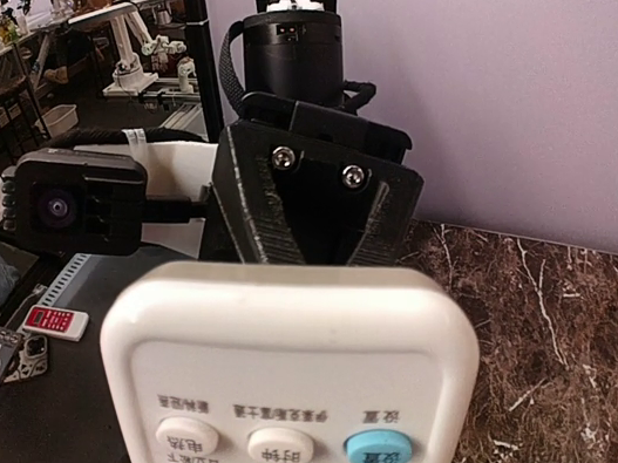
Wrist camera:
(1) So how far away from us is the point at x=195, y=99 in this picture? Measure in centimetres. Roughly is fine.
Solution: Approximately 118 cm.
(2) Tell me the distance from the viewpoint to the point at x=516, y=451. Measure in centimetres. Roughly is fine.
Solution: The camera is 45 cm from the point at x=516, y=451.
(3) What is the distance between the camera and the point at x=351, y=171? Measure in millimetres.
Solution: The camera is 123 mm from the point at x=351, y=171.
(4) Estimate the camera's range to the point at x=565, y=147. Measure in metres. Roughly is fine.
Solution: 0.63 m from the camera.
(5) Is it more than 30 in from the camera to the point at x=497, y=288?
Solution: No.
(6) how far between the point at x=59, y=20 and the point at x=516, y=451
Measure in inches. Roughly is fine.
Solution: My estimate is 147 in.
